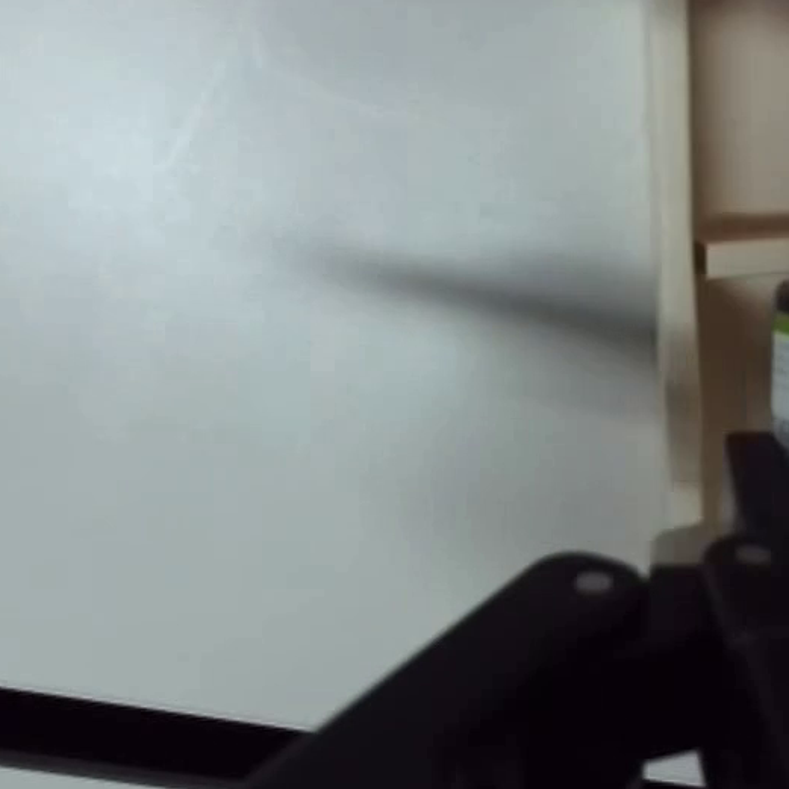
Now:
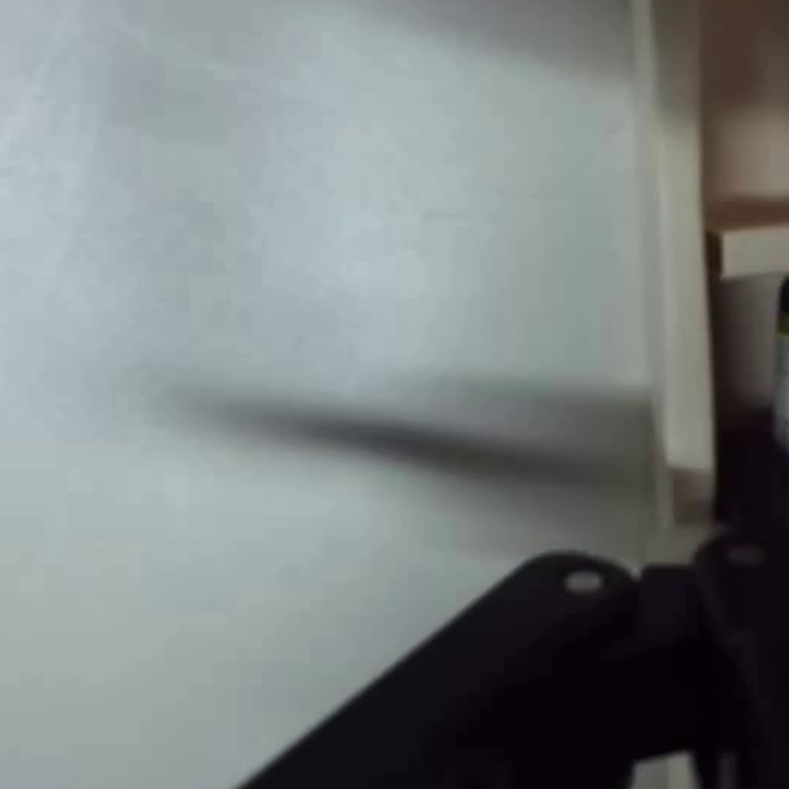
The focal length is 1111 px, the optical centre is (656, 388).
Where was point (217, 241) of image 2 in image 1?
[324, 230]
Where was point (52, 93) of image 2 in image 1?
[208, 115]
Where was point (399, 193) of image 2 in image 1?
[462, 197]
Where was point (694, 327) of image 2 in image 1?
[683, 308]
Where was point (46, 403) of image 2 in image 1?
[192, 348]
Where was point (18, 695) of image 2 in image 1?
[160, 572]
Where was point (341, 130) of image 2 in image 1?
[421, 149]
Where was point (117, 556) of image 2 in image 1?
[239, 468]
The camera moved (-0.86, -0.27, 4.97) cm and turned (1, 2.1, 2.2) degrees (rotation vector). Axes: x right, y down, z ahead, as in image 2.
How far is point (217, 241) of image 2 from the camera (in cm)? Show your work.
In image 1: (324, 230)
Lens distortion: small
Without the rotation = (324, 230) rotated by (-1, -2.1, -2.2) degrees = (274, 262)
Shift in x = 274 - 217 = 57 px
Pixels from centre = 274 - 656 = -382 px
Depth = (focal length · move right - pixels from centre · move ahead) / shift = (1111 · (-0.86) - (-382) · 4.97) / 57 = (-955.46 - (-1898.54)) / 57 = 943.08 / 57 = 16.5 cm
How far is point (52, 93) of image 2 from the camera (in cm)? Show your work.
In image 1: (208, 115)
Lens distortion: small
Without the rotation = (208, 115) rotated by (-1, -2.1, -2.2) degrees = (152, 150)
Shift in x = 152 - 52 = 100 px
Pixels from centre = 152 - 656 = -504 px
Depth = (focal length · move right - pixels from centre · move ahead) / shift = (1111 · (-0.86) - (-504) · 4.97) / 100 = (-955.46 - (-2504.88)) / 100 = 1549.42 / 100 = 15.5 cm
